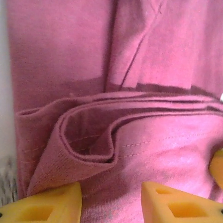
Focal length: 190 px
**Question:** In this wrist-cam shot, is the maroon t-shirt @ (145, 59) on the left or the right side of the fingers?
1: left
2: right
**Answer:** 2

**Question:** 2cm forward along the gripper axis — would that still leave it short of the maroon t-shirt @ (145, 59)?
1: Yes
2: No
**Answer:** 1

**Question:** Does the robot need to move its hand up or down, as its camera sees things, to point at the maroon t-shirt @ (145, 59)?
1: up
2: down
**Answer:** 1

